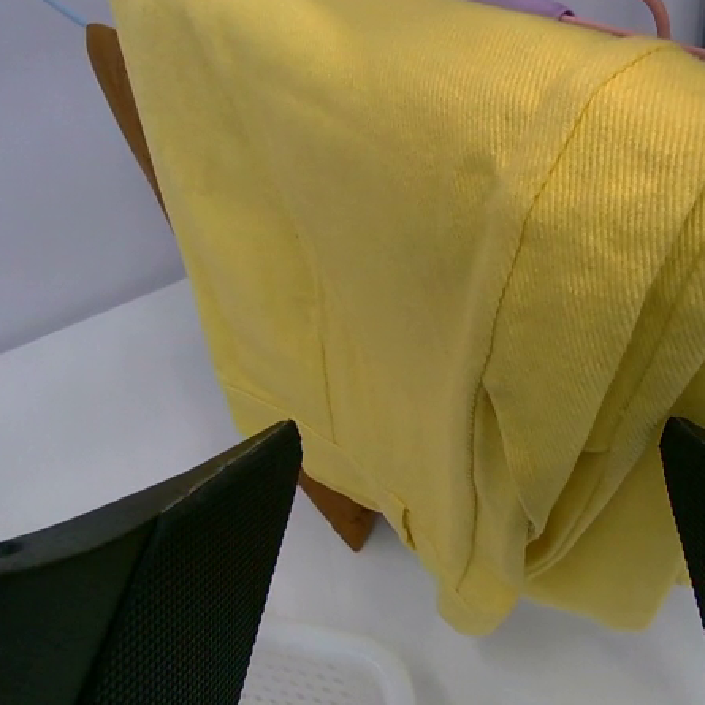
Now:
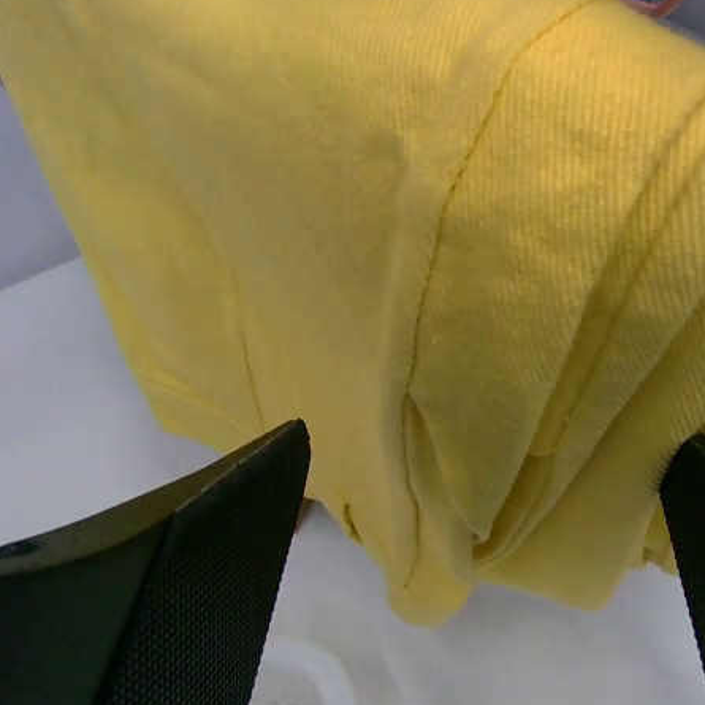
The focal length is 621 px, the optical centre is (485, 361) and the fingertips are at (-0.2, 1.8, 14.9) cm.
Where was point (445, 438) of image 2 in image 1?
[512, 424]
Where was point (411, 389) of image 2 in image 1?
[484, 378]
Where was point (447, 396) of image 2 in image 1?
[517, 384]
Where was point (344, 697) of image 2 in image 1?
[407, 702]
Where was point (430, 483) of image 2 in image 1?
[492, 475]
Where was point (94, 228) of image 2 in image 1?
[202, 245]
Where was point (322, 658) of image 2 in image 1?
[386, 659]
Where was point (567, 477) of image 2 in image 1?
[620, 474]
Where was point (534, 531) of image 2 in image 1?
[585, 535]
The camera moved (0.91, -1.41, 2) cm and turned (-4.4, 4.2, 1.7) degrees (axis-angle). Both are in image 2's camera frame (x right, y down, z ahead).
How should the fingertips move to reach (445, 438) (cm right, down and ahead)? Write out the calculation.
Same point in image 1: (512, 424)
Lens distortion: small
With the camera's turn undone = (512, 424) rotated by (4.4, -4.2, -1.7) degrees = (468, 376)
Shift in y = 376 - 438 = -62 px
Pixels from centre = 376 - 361 = 15 px
Depth = (focal length × move down - pixels from centre × move ahead) / shift = (621 × (-1.41) - 15 × 2) / (-62) = (-875.61 - 30) / (-62) = -905.61 / (-62) = 14.6 cm
Right of the camera = (x - centre x) × depth / focal length = (445 - 485) × 14.6 / 621 = -0.9 cm
Down from the camera = (y - centre y) × depth / focal length = (438 - 361) × 14.6 / 621 = 1.8 cm
Offset = (right, down, depth) - fingertips = (-0.9, 1.8, 14.6) - (-0.2, 1.8, 14.9) = (-0.7, 0.0, -0.3) cm
Between the fingers? yes
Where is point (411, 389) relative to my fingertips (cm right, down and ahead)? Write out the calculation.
Same point in image 1: (484, 378)
Lens distortion: small
With the camera's turn undone = (484, 378) rotated by (4.4, -4.2, -1.7) degrees = (438, 331)
Shift in y = 331 - 389 = -58 px
Pixels from centre = 331 - 361 = -30 px
Depth = (focal length × move down - pixels from centre × move ahead) / shift = (621 × (-1.41) - (-30) × 2) / (-58) = (-875.61 - (-60)) / (-58) = -815.61 / (-58) = 14.1 cm
Right of the camera = (x - centre x) × depth / focal length = (411 - 485) × 14.1 / 621 = -1.7 cm
Down from the camera = (y - centre y) × depth / focal length = (389 - 361) × 14.1 / 621 = 0.6 cm
Offset = (right, down, depth) - fingertips = (-1.7, 0.6, 14.1) - (-0.2, 1.8, 14.9) = (-1.5, -1.2, -0.8) cm
Between the fingers? maybe
